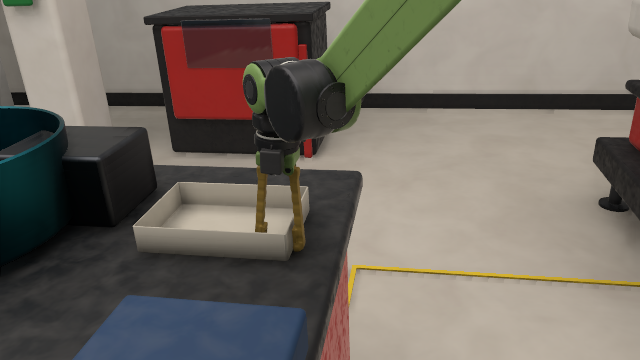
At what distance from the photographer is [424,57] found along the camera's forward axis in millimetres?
4107

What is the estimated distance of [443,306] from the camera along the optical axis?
192.1 centimetres

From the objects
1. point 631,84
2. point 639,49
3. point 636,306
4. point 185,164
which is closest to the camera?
point 636,306

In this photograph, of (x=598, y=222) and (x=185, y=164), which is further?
(x=185, y=164)

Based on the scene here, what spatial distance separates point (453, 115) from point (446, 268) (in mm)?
2152

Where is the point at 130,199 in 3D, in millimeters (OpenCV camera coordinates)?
(-362, 37, 997)

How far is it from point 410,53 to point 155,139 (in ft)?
6.77

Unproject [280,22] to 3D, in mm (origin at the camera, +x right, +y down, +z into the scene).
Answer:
(-232, -925, 3064)

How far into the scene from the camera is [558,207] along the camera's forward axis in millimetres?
2589

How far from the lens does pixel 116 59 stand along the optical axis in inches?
180.04

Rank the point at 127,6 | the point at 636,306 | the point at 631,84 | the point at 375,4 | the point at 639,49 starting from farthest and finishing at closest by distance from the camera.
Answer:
the point at 127,6, the point at 639,49, the point at 631,84, the point at 636,306, the point at 375,4

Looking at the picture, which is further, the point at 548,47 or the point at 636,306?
the point at 548,47

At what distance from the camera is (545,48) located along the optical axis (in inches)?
154.56

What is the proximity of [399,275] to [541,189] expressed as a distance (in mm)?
1141

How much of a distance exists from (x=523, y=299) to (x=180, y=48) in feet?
7.82

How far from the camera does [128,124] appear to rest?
13.767ft

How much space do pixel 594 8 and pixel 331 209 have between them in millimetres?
3631

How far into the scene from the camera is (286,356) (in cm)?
50.9

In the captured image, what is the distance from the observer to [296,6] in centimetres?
332.7

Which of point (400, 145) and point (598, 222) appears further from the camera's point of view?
point (400, 145)

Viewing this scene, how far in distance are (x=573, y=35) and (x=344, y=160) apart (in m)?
2.04

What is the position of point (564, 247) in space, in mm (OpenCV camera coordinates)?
(1056, 291, 2252)

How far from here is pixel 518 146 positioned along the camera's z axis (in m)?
3.38
